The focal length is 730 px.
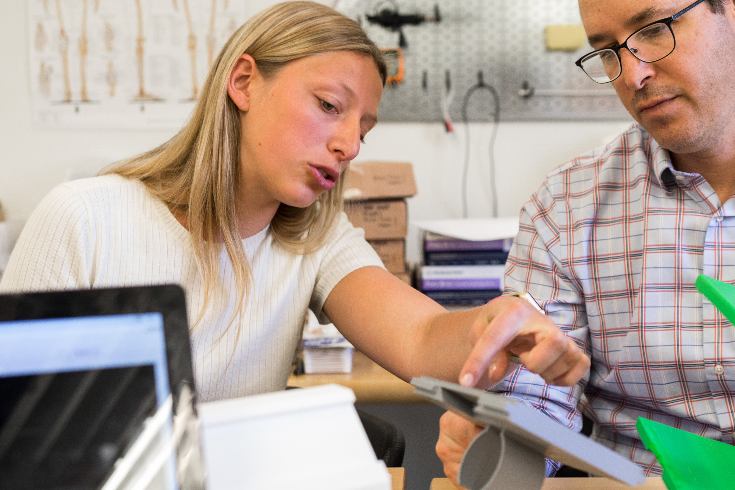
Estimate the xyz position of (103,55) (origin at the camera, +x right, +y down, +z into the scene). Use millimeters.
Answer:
(-818, -591, 2356)

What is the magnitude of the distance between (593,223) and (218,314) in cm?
61

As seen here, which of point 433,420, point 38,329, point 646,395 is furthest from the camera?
point 433,420

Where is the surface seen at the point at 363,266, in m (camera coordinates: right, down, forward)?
(0.00, 0.03, 1.17)

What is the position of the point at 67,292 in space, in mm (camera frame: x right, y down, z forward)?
(-175, 28, 441)

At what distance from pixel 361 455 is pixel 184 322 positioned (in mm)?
177

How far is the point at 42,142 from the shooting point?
94.8 inches

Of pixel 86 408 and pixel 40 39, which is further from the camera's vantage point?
pixel 40 39

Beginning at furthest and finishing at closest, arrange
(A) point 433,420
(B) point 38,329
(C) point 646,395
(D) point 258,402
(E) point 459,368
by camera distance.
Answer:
(A) point 433,420 > (C) point 646,395 > (E) point 459,368 > (D) point 258,402 > (B) point 38,329

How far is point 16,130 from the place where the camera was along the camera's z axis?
2411 millimetres

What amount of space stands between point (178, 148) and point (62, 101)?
1.39 m

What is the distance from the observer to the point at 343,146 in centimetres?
109

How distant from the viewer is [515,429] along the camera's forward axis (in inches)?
22.4

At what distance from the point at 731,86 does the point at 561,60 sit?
122 cm

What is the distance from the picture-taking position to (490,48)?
2.24 m

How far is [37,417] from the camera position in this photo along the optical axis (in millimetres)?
438

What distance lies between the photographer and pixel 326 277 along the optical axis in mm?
1185

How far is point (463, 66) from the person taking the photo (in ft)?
7.39

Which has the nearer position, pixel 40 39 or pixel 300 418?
pixel 300 418

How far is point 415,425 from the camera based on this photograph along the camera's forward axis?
7.20 feet

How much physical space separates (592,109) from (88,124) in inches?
62.3

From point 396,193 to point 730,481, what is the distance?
1408 millimetres
